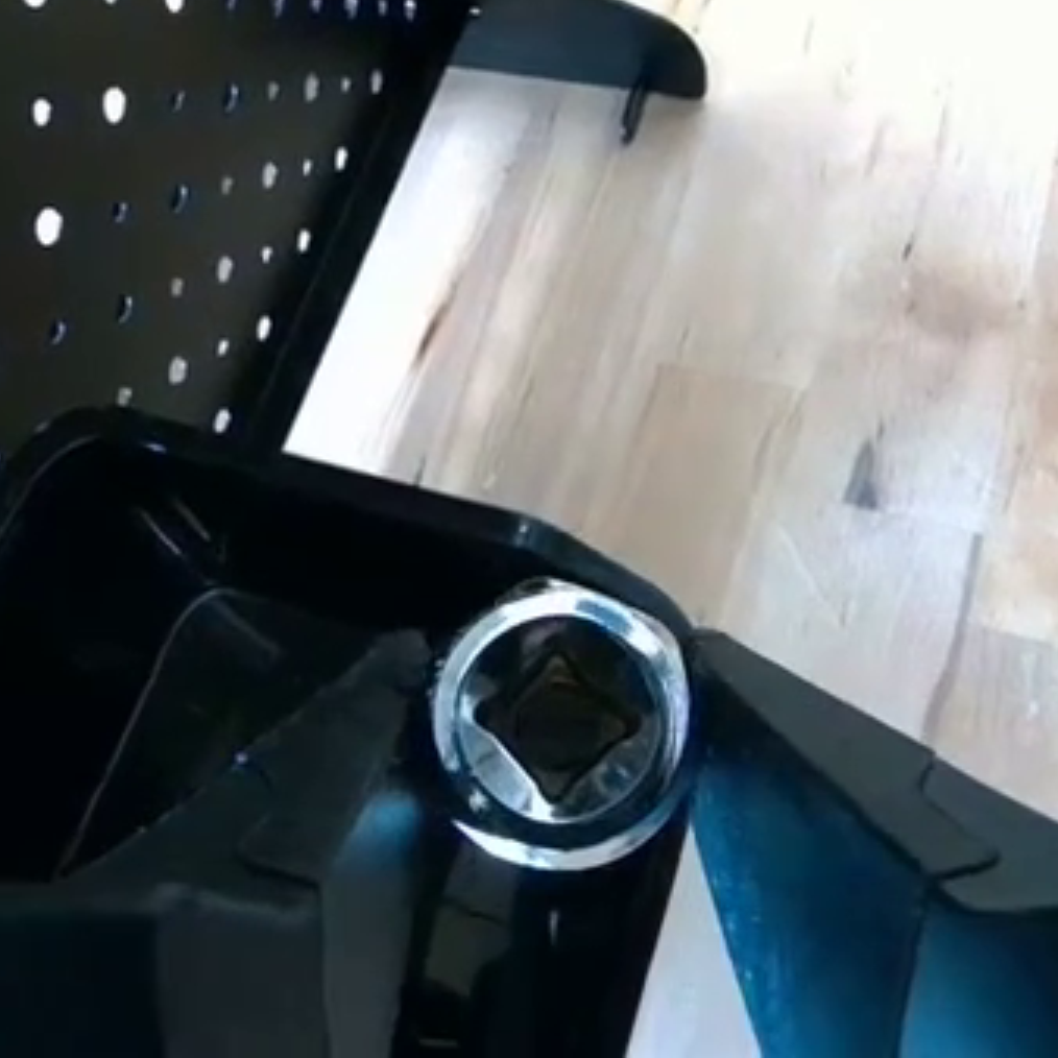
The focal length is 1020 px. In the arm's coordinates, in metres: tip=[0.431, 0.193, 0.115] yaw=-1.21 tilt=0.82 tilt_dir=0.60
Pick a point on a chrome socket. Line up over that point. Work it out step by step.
Chrome socket: at (558, 727)
Spot straight below the gripper: (570, 680)
Offset right in the image ≈ 0.001 m
Offset up in the image ≈ -0.008 m
Image right, in the arm's axes = (cos(yaw), sin(yaw)) = (cos(-1.21), sin(-1.21)) = (0.353, -0.936)
Image up, in the arm's axes = (-sin(yaw), cos(yaw)) = (0.936, 0.353)
Move = offset right · image right + offset up · image up = 0.001 · (0.353, -0.936) + (-0.008) · (0.936, 0.353) = (-0.007, -0.004) m
New position = tip + move = (0.431, 0.193) + (-0.007, -0.004) = (0.424, 0.189) m
Distance to move = √((-0.007)² + (-0.004)²) = 0.008 m
Lined up before the move (within 0.02 m)? 0.008 < 0.02, so yes
